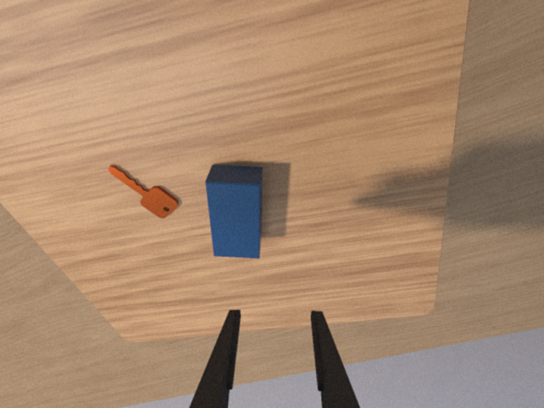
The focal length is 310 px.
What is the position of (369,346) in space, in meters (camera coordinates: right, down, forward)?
(0.094, 0.136, 0.296)

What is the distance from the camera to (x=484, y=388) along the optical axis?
453 mm

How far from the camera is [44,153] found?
0.19 m

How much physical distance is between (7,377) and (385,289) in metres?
0.45

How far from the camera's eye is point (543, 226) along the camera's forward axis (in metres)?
0.20

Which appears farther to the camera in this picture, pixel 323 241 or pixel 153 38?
pixel 323 241

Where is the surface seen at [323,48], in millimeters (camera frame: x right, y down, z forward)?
(25, -74, 147)

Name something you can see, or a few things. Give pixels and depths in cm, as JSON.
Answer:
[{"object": "key", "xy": [149, 197], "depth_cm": 19.9}, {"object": "block", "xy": [235, 210], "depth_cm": 18.0}]

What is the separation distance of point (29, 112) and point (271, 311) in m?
0.22

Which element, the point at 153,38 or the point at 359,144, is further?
the point at 359,144

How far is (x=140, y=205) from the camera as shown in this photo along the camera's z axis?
8.15 inches

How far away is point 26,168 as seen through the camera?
194 millimetres

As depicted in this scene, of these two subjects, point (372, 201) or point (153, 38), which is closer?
point (153, 38)

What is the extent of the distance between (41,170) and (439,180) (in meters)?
0.24

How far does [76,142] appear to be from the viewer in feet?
0.60

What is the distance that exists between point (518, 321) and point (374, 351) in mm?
125

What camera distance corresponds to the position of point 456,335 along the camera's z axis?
0.28 m

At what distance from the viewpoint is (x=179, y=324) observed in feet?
0.94
